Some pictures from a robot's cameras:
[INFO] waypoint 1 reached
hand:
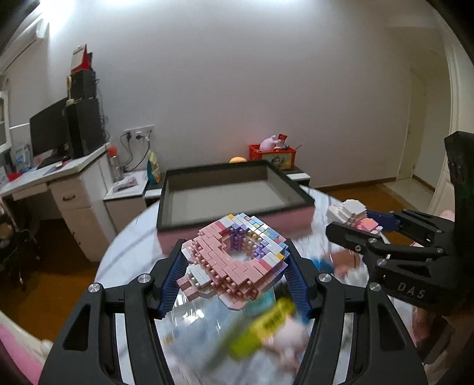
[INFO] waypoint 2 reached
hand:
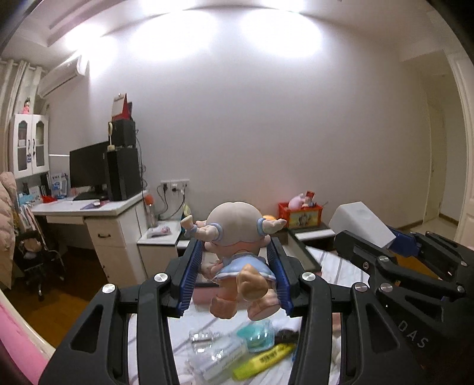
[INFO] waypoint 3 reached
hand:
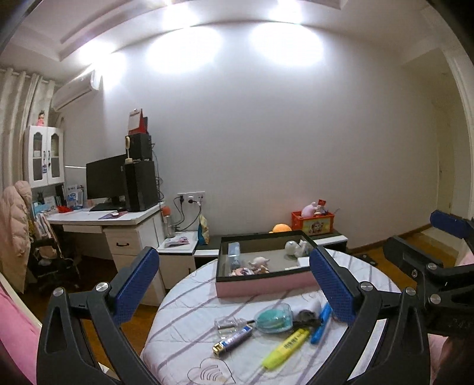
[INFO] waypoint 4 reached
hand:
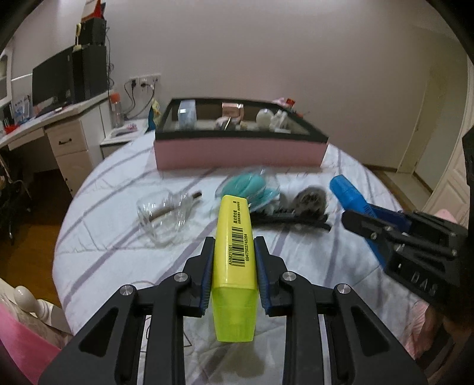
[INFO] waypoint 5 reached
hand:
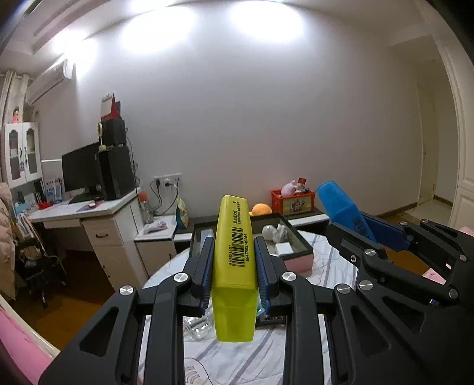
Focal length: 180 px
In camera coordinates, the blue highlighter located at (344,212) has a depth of 119 mm.
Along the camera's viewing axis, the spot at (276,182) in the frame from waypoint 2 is 1478 mm out.
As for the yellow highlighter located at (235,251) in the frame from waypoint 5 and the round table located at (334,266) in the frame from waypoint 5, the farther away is the round table.
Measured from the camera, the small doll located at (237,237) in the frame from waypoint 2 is 101 mm away.
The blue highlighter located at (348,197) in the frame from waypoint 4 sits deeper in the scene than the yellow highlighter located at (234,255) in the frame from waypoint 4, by 37 mm.
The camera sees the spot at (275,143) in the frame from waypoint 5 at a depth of 1444 mm.
